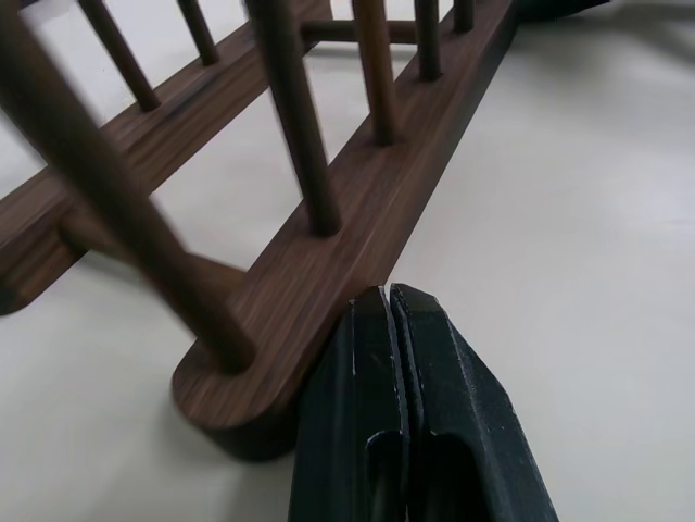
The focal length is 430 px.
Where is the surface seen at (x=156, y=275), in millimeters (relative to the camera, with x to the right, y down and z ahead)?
(-30, 2, 67)

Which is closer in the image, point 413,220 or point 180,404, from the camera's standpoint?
point 180,404

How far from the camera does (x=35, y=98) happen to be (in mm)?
52

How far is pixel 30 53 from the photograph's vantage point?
51 millimetres

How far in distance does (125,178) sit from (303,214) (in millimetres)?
53

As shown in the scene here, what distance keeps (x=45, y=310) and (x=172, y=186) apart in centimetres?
6.7

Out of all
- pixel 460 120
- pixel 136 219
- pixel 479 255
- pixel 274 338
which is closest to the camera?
pixel 136 219

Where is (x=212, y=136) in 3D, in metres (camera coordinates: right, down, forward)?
(-0.063, -0.058, 0.199)

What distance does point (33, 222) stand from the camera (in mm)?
140

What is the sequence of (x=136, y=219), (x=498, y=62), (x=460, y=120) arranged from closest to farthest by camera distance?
(x=136, y=219) < (x=460, y=120) < (x=498, y=62)

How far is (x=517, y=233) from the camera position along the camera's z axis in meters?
0.122

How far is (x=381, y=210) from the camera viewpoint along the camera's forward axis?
106 millimetres

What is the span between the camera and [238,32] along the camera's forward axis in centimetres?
22.5

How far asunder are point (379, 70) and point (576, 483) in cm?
10.4

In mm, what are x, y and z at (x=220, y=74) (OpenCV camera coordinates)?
(-58, -87, 198)

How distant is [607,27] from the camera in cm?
18.8

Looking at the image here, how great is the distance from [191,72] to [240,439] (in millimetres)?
181

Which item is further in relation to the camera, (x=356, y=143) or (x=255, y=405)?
(x=356, y=143)

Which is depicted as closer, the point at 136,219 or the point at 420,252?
the point at 136,219

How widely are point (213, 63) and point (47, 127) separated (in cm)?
17.2

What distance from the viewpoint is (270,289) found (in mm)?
95

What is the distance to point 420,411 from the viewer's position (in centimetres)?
6.0
